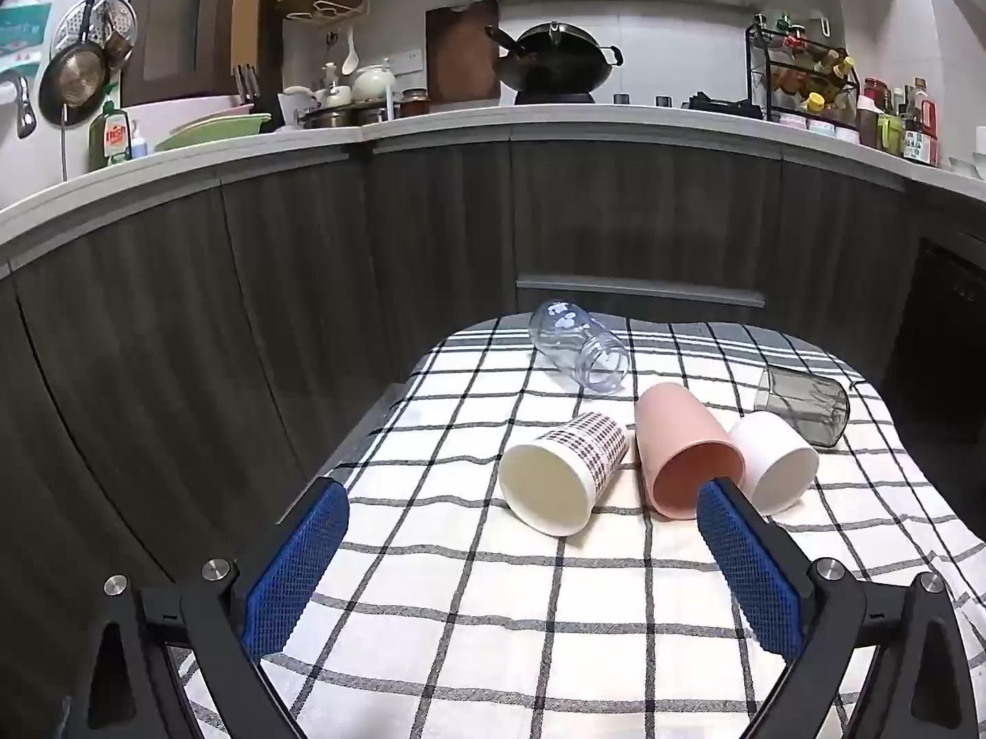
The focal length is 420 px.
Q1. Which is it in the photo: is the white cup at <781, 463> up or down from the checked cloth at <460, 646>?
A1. up

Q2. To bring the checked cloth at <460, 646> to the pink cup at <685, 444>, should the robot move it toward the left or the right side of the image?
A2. right

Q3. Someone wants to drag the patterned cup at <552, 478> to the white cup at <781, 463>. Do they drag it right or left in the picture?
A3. right

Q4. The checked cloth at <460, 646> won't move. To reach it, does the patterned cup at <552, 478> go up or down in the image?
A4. down

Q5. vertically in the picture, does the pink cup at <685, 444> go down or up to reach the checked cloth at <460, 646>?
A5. down

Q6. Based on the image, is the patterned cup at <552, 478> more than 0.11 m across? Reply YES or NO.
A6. NO

